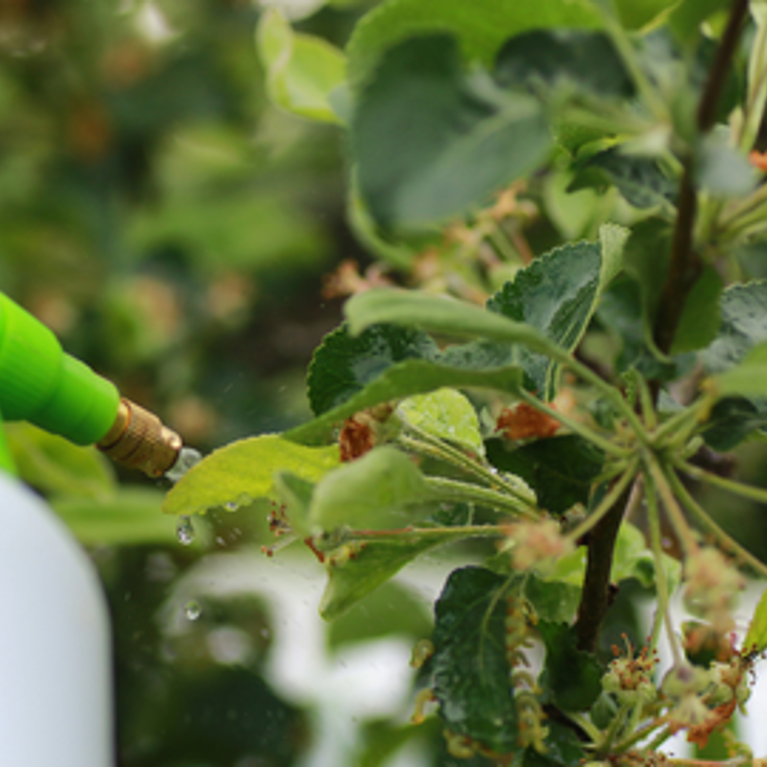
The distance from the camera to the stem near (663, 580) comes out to 40 cm.
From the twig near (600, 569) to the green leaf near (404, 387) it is 7 cm.
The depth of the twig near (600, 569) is 41 cm.
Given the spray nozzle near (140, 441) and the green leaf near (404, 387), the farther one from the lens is the spray nozzle.
